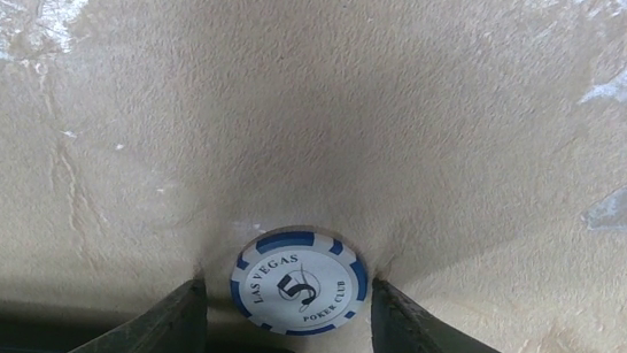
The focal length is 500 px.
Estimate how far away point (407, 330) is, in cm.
10.5
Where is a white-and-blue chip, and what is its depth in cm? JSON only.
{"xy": [300, 283], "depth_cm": 14.3}
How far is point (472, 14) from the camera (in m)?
0.10
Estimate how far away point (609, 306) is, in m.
0.15
